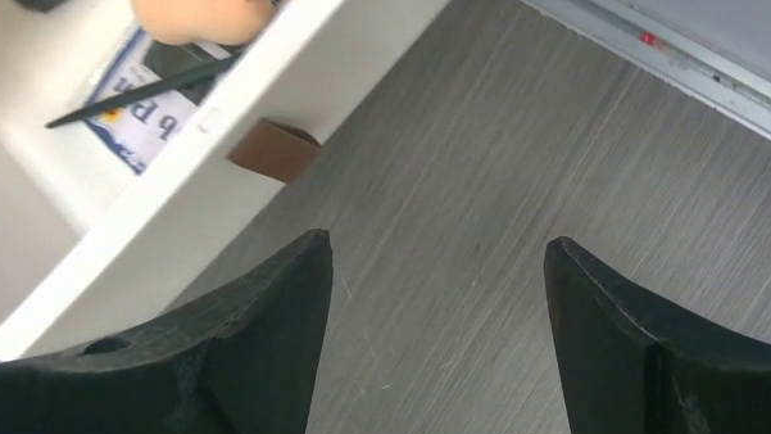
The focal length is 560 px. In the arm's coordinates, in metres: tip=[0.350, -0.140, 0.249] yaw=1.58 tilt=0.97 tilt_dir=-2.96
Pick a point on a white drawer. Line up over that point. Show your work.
White drawer: pixel (21, 226)
Spot straight below the gripper: (529, 233)
Offset right in the image ≈ -0.207 m
Offset up in the image ≈ 0.006 m
Image right, in the arm's axes = (cos(yaw), sin(yaw)) = (cos(1.58), sin(1.58)) = (-0.009, 1.000)
Image up, in the arm's axes = (-sin(yaw), cos(yaw)) = (-1.000, -0.009)
Move = offset right · image right + offset up · image up = -0.207 · (-0.009, 1.000) + 0.006 · (-1.000, -0.009) = (-0.004, -0.207) m
Target = tip + move = (0.350, -0.140) + (-0.004, -0.207) = (0.346, -0.347) m
Distance to move = √((-0.004)² + (-0.207)²) = 0.207 m
Lined up before the move (within 0.02 m)? 0.207 ≥ 0.02, so no
